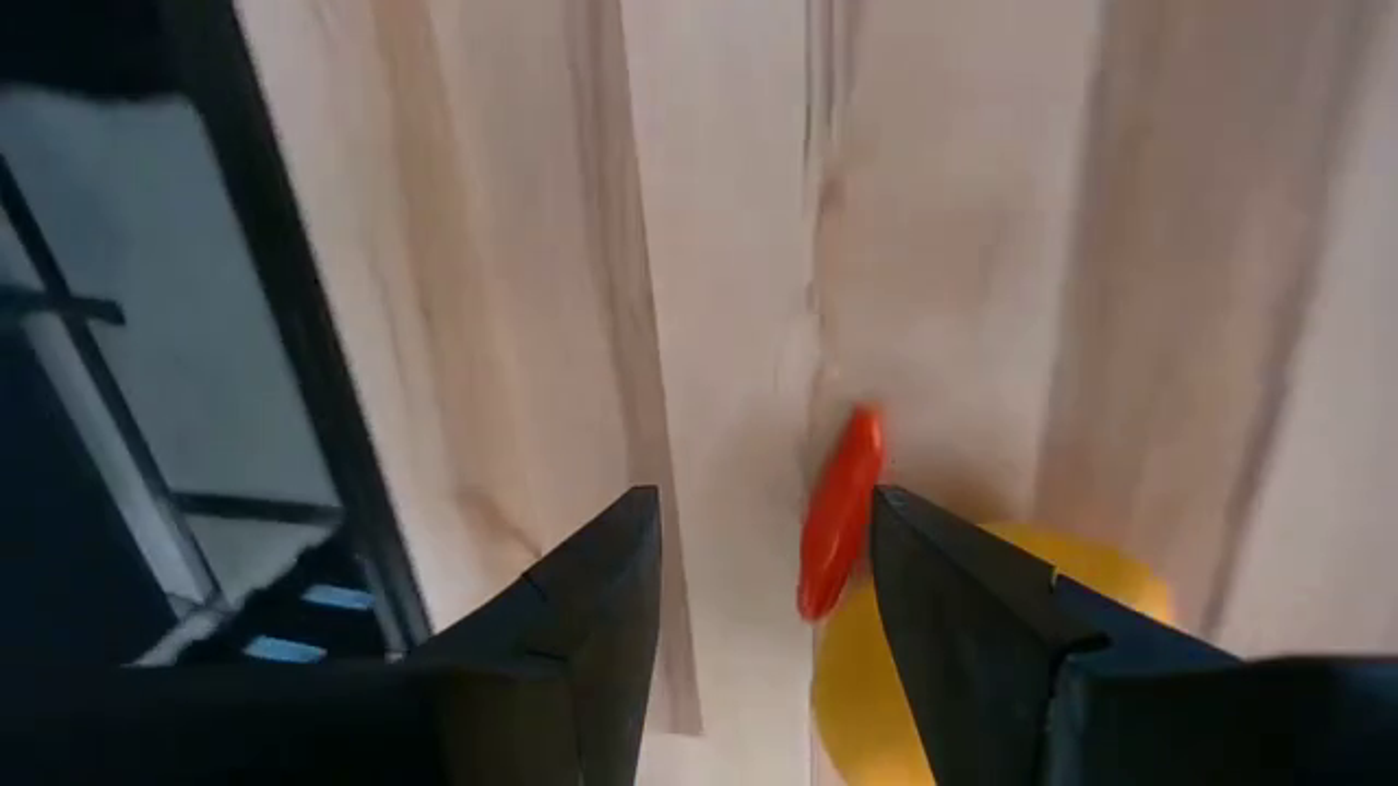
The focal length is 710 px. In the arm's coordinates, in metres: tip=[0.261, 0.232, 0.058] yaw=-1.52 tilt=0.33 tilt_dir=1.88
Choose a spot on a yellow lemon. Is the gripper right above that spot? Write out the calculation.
Yellow lemon: pixel (874, 708)
Spot straight below the gripper: (842, 364)
Gap right in the image ≈ 0.018 m
Gap up in the image ≈ -0.060 m
Image right, in the arm's axes = (cos(yaw), sin(yaw)) = (cos(-1.52), sin(-1.52)) = (0.051, -0.999)
Image up, in the arm's axes = (-sin(yaw), cos(yaw)) = (0.999, 0.051)
Move = gap right × image right + gap up × image up = 0.018 × (0.051, -0.999) + (-0.060) × (0.999, 0.051) = (-0.059, -0.021) m
Target = tip + move = (0.261, 0.232) + (-0.059, -0.021) = (0.202, 0.211) m
Distance to move = √((-0.059)² + (-0.021)²) = 0.063 m
Lined up (within 0.02 m)? 0.063 ≥ 0.02, so no
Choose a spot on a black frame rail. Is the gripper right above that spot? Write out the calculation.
Black frame rail: pixel (309, 352)
Spot straight below the gripper: (842, 364)
Gap right in the image ≈ -0.151 m
Gap up in the image ≈ -0.012 m
Image right, in the arm's axes = (cos(yaw), sin(yaw)) = (cos(-1.52), sin(-1.52)) = (0.051, -0.999)
Image up, in the arm's axes = (-sin(yaw), cos(yaw)) = (0.999, 0.051)
Move = gap right × image right + gap up × image up = -0.151 × (0.051, -0.999) + (-0.012) × (0.999, 0.051) = (-0.020, 0.150) m
Target = tip + move = (0.261, 0.232) + (-0.020, 0.150) = (0.241, 0.382) m
Distance to move = √((-0.020)² + 0.150²) = 0.151 m
Lined up (within 0.02 m)? 0.151 ≥ 0.02, so no
